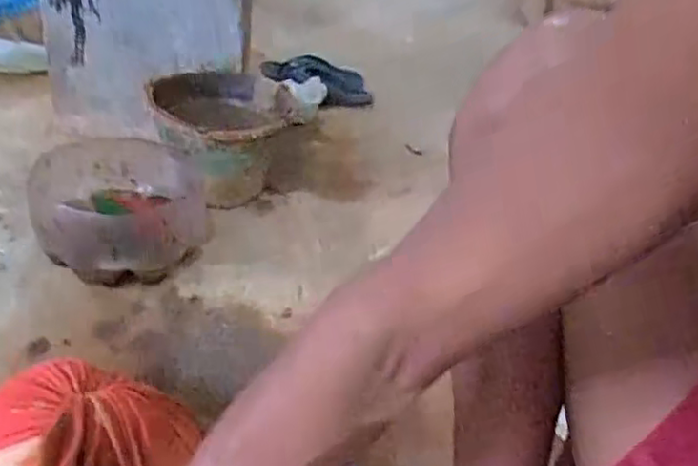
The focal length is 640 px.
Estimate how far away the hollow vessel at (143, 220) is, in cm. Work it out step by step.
Edge pixels: (28, 211), (208, 211)
Real span ~ 27.0 cm
Apparent span = 208 - 28 = 180 px
Depth = focal length * real span / apparent span = 640 * 27.0 / 180 = 96.0 cm
